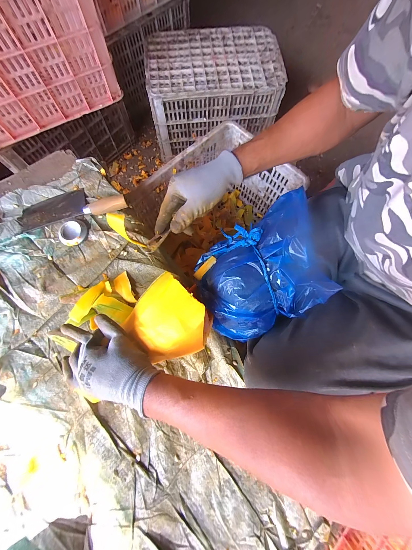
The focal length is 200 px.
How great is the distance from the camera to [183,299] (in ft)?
1.002

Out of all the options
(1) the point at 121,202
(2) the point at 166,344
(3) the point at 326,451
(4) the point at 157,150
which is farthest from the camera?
(4) the point at 157,150

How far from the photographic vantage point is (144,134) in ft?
3.362

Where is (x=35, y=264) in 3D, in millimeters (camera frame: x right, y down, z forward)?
(-385, -25, 451)

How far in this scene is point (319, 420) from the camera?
0.591 feet

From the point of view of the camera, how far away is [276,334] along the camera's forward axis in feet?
1.103

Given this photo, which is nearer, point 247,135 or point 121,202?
point 121,202

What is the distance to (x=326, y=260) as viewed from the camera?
344 mm

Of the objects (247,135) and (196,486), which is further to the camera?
(247,135)

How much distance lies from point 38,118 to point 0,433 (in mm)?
842

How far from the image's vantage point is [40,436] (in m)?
0.371

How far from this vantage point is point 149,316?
0.313 m

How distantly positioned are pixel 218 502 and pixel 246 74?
1.222 metres

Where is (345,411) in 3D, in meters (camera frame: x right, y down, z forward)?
(0.122, 0.119, 0.175)

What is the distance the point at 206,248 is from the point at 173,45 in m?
0.831

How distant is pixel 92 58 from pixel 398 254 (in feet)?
2.912

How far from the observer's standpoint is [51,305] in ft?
1.372

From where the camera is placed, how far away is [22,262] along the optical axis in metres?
0.452

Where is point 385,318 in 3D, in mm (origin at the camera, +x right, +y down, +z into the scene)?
(283, 69, 316)

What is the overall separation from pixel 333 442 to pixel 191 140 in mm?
1034

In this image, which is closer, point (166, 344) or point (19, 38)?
point (166, 344)

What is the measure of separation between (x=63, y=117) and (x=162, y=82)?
1.222 ft

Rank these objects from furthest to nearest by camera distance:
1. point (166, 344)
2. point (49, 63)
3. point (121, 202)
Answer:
point (49, 63), point (121, 202), point (166, 344)
